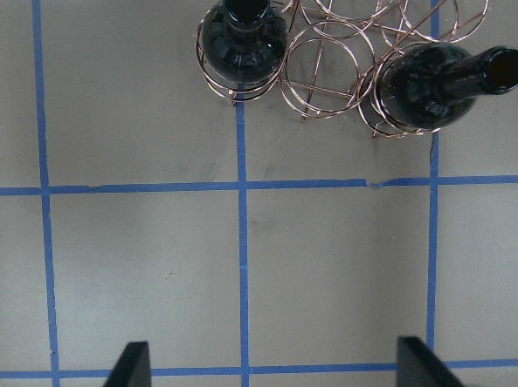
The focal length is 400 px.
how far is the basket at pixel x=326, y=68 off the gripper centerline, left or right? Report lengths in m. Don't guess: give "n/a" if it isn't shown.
Right 0.09 meters.
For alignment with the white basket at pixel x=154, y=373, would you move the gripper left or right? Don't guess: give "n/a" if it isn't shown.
n/a
